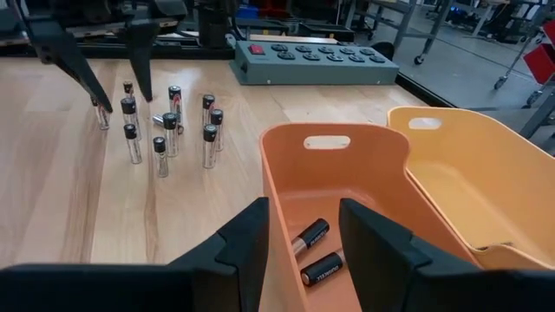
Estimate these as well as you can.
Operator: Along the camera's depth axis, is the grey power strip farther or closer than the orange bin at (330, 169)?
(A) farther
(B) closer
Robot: (A)
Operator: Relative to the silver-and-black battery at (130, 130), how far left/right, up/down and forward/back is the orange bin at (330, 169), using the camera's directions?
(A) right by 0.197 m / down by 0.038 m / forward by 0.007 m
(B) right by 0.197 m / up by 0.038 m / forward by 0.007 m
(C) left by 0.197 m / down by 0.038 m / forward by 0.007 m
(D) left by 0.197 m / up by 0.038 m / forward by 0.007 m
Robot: (A)
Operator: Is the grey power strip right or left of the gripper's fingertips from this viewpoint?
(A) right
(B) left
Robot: (B)
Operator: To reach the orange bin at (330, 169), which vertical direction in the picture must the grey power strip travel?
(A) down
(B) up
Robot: (A)
